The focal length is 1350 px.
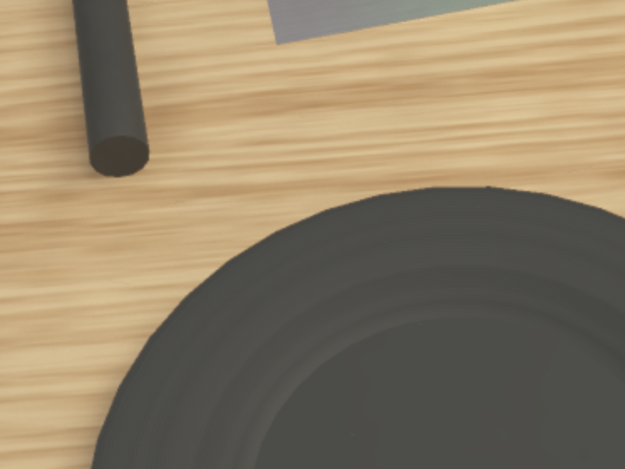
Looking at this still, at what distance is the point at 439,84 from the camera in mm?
583

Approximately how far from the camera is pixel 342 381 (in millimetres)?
489

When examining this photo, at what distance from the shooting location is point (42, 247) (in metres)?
0.55

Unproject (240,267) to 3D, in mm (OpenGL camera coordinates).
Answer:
(-27, -12, -510)

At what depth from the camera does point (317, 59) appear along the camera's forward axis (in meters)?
0.60

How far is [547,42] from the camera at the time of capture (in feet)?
1.95

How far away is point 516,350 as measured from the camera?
489 mm

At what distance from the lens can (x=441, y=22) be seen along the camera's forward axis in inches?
23.94

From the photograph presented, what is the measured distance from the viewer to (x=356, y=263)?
20.14 inches

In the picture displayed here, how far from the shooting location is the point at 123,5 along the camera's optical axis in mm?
609
